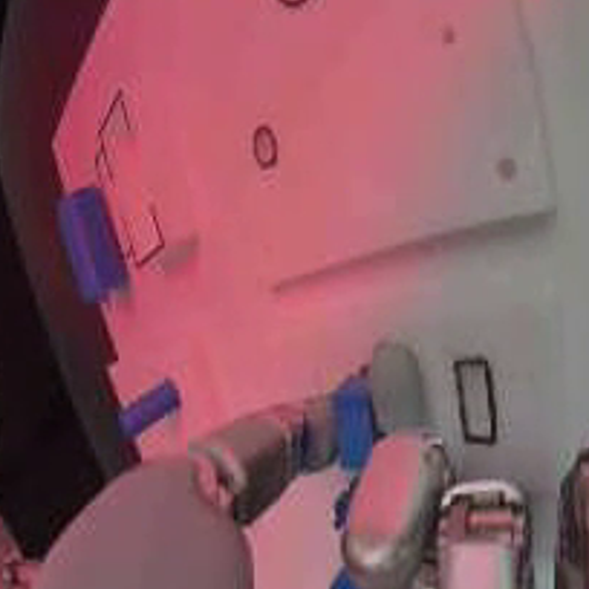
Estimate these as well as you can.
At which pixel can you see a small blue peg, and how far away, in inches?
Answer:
column 350, row 428, 5.0 in
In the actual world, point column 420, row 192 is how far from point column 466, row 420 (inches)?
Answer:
approx. 2.4 in
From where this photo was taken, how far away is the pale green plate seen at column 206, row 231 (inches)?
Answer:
no pale green plate in view
